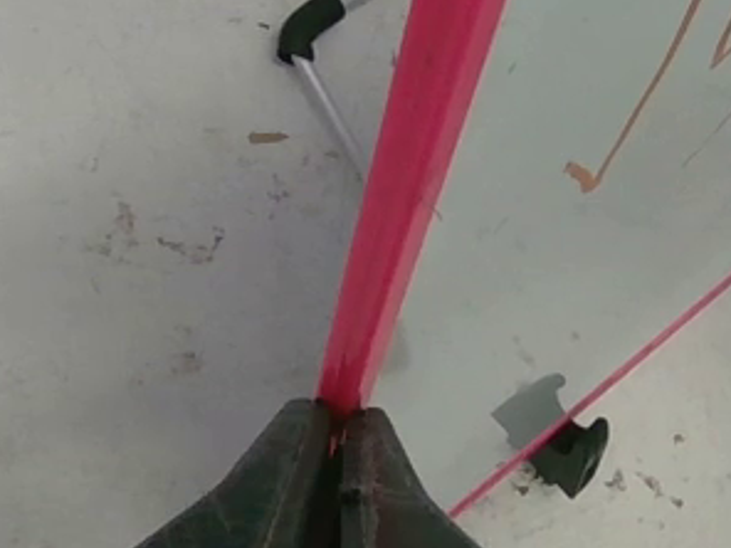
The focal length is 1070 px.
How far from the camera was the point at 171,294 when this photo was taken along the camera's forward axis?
0.305m

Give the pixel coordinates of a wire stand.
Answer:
(309,23)

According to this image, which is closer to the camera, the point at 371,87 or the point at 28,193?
the point at 28,193

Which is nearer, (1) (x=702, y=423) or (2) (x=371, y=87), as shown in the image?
(2) (x=371, y=87)

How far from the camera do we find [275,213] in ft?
1.059

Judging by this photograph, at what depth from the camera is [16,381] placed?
0.922ft

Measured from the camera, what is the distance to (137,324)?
11.76 inches

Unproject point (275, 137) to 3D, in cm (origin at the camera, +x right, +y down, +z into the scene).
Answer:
(-2.7, -4.1, 32.6)

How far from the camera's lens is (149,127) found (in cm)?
30.8

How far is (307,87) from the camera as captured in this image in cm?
33.3

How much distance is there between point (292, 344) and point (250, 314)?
0.62 inches

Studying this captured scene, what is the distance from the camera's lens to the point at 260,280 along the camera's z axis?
0.318 m

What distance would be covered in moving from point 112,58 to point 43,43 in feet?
0.063

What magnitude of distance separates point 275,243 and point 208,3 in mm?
74

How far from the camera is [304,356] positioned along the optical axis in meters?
0.321

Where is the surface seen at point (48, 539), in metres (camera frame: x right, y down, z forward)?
(-0.084, 0.070, 0.280)

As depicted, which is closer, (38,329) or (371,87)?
(38,329)

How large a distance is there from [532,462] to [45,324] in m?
0.162
